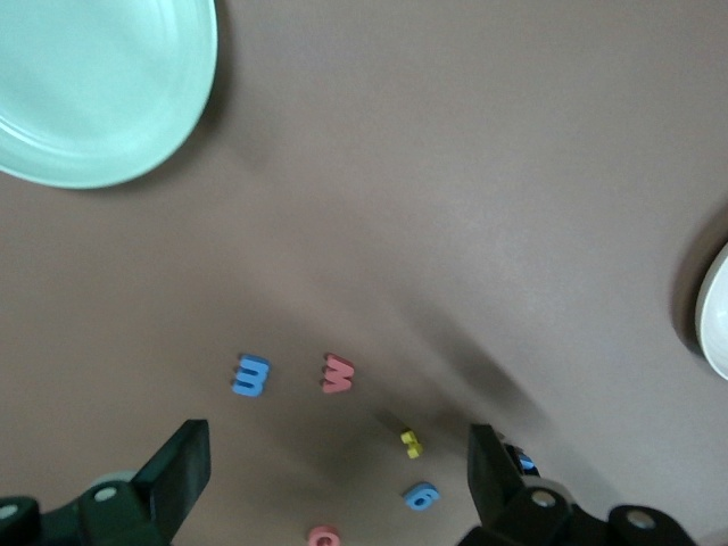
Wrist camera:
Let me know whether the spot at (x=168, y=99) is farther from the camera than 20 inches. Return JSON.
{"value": false}
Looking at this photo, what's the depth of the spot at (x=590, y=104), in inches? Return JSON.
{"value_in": 12.8}
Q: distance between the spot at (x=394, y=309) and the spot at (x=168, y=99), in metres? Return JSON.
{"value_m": 0.230}
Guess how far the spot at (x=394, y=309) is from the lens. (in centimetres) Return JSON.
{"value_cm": 37.6}
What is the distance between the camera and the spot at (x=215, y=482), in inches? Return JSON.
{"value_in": 17.1}
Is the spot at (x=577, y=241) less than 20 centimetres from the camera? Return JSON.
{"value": false}
